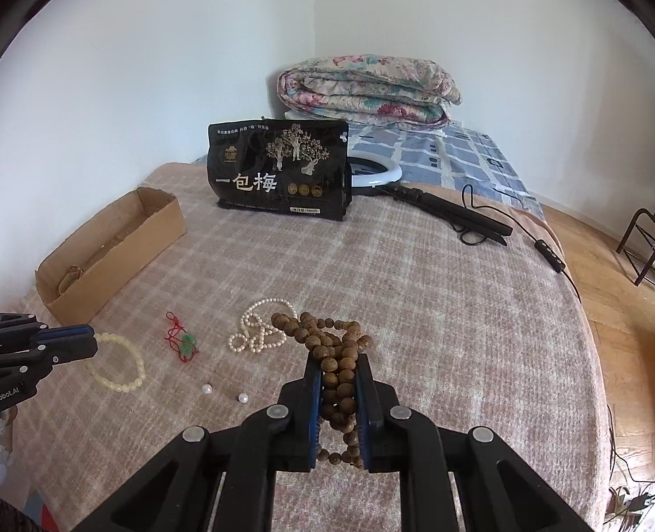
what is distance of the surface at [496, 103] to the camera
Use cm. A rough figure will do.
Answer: 107 cm, roughly.
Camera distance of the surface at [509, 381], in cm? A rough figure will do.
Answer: Approximately 20 cm.
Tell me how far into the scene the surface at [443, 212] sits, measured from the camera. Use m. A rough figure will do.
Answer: I'd estimate 0.42 m.
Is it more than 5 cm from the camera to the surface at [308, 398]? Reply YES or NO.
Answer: YES
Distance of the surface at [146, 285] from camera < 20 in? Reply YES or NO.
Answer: YES
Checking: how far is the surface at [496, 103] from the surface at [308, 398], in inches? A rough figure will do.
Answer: Just about 65 in.
